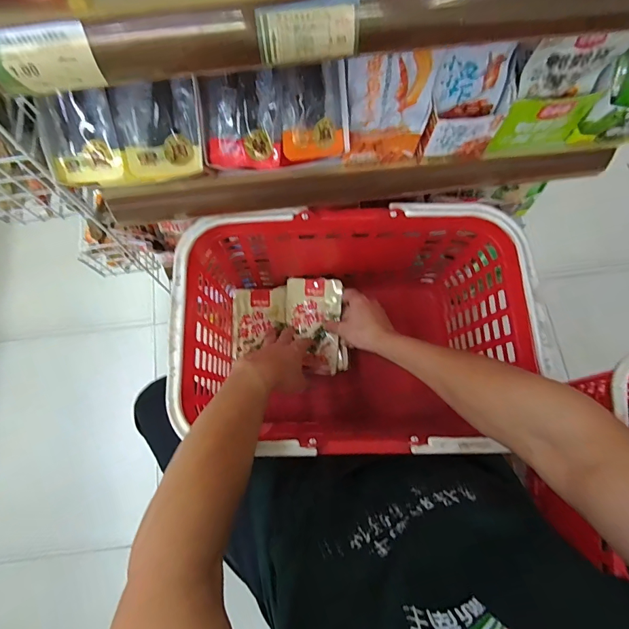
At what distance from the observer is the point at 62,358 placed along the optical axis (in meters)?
1.25

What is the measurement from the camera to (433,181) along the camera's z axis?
1.664 feet

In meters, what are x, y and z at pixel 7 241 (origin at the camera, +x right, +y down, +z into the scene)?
(-0.935, -0.223, 1.169)

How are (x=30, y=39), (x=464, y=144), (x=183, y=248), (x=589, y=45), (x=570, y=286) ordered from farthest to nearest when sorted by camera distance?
1. (x=570, y=286)
2. (x=183, y=248)
3. (x=464, y=144)
4. (x=589, y=45)
5. (x=30, y=39)

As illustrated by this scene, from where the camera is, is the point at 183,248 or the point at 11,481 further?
the point at 11,481

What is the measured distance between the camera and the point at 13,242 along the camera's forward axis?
1176 millimetres

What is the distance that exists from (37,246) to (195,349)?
3.336 ft

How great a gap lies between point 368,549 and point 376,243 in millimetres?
437

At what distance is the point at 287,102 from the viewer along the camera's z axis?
1.215 feet

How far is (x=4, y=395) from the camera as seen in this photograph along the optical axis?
121.0 cm

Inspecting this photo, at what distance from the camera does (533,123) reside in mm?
430

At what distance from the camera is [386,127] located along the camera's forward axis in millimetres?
405

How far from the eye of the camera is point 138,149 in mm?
349

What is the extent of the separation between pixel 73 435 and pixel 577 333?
5.581 ft

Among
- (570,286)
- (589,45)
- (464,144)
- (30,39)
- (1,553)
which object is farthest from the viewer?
(570,286)

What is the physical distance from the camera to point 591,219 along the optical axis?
147.5cm

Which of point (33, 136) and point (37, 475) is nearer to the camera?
point (33, 136)

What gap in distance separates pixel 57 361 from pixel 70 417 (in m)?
0.18

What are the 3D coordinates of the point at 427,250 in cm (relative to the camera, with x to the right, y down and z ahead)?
(16.5, -9.4, 59.4)

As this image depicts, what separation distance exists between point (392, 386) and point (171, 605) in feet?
1.58

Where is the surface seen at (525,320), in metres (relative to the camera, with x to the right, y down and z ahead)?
(0.252, 0.006, 0.493)

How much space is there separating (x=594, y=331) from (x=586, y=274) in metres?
0.22
